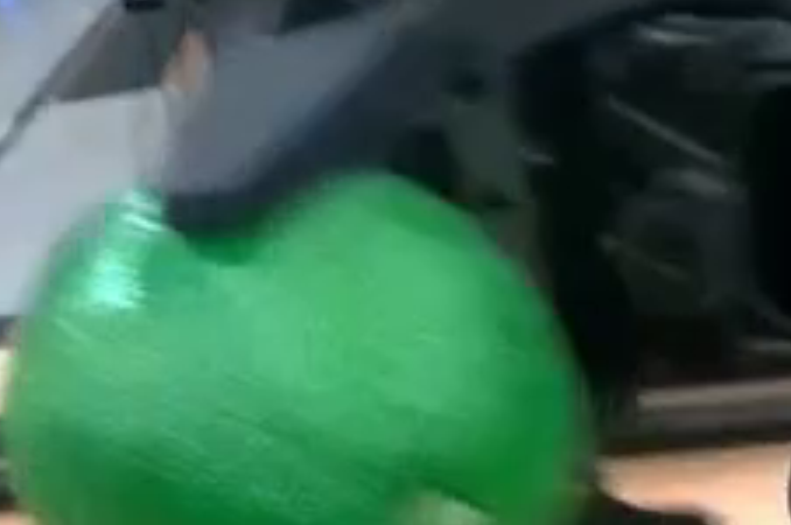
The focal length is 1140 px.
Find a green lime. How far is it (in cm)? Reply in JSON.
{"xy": [299, 446], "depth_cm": 11.5}
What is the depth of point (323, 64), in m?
0.13
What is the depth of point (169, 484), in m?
0.12
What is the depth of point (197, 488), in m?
0.12
